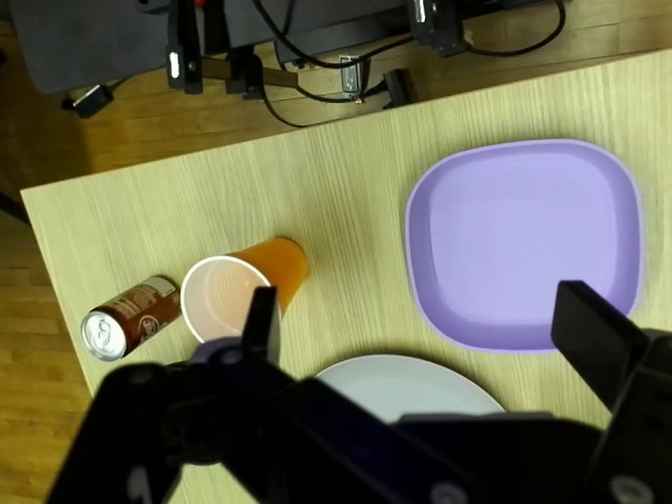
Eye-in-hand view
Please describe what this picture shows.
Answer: A wooden-topped table seen from above holds a purple square dish, a pale round plate, an orange cup lying on its side and a brown soda can, with dark gripper parts in the foreground.
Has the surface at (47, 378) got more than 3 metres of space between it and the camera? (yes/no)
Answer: no
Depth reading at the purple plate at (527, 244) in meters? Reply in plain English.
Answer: 0.457 metres.
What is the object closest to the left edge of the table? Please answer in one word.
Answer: Can
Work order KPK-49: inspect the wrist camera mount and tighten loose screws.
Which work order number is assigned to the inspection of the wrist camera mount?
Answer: KPK-49
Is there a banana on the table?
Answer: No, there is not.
